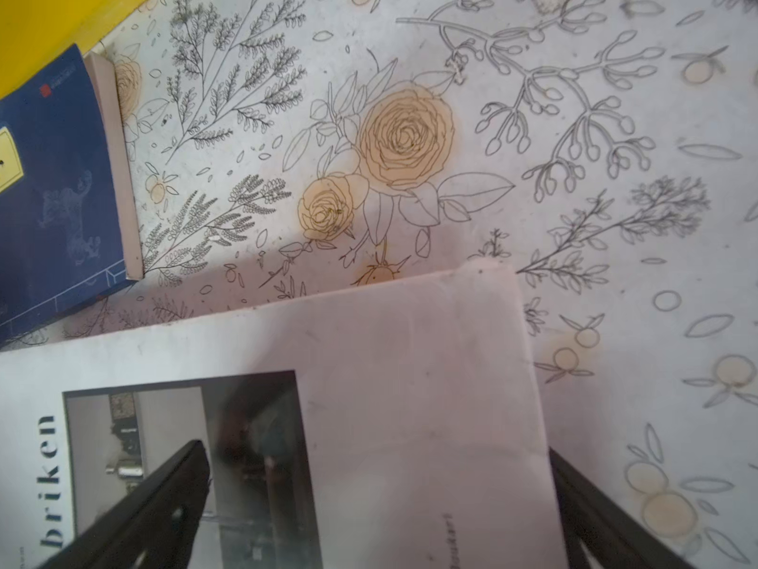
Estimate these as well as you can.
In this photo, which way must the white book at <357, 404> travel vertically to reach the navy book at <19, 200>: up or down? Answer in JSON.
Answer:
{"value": "up"}
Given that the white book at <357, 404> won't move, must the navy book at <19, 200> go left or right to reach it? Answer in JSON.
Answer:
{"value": "right"}
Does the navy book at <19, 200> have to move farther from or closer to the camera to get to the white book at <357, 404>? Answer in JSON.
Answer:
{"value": "closer"}
